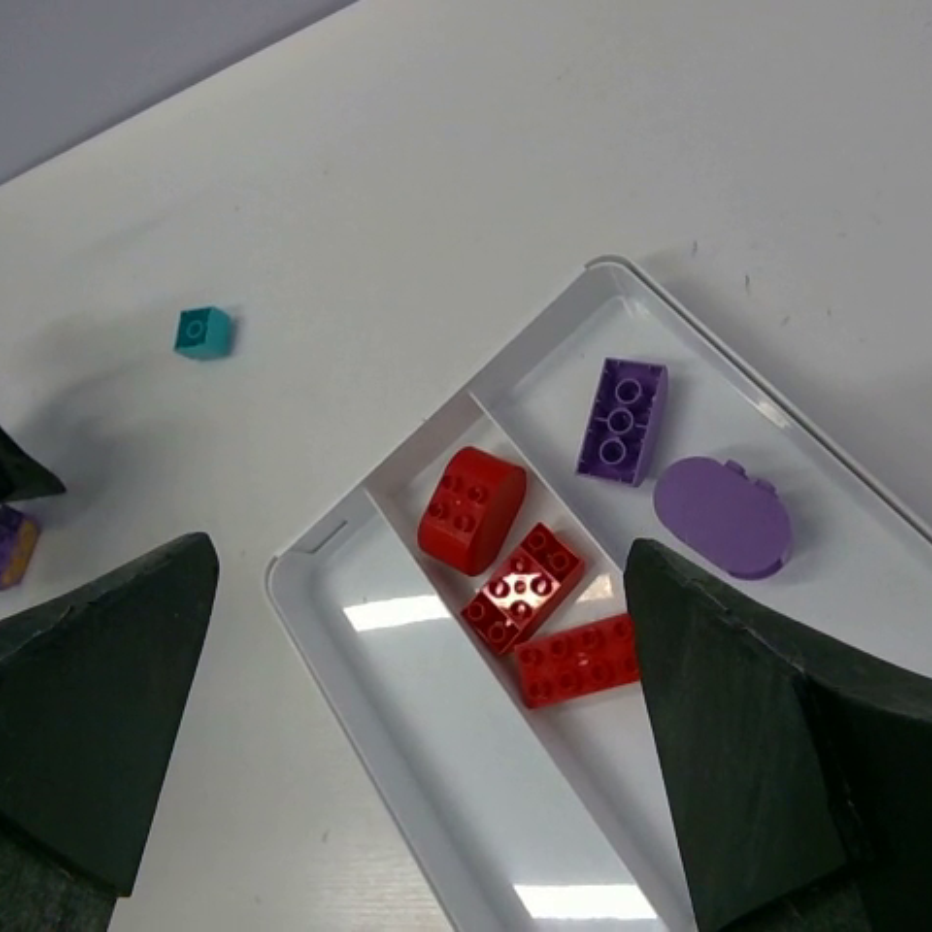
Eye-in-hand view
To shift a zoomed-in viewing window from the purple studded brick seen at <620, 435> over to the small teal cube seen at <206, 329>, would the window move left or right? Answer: left
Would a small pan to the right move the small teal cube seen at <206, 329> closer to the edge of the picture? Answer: yes
